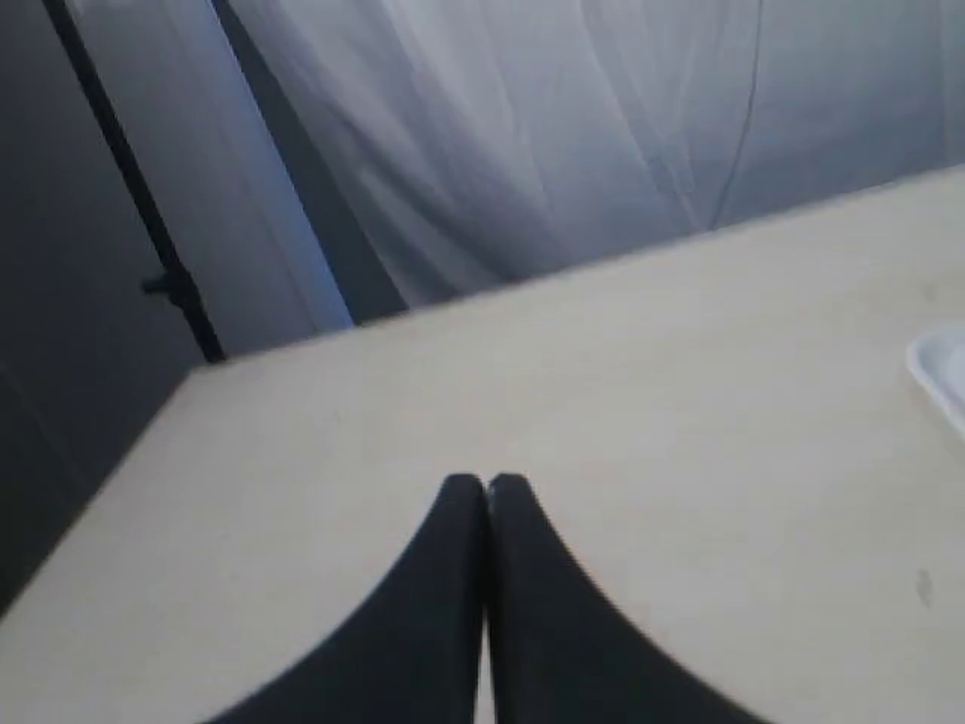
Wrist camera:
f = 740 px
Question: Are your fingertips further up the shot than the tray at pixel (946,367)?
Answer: No.

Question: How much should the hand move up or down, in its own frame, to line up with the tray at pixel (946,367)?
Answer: You'd move 98 mm down.

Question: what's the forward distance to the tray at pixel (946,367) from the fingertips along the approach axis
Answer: Estimated 291 mm.

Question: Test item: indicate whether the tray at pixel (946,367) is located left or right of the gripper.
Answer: My answer: right.

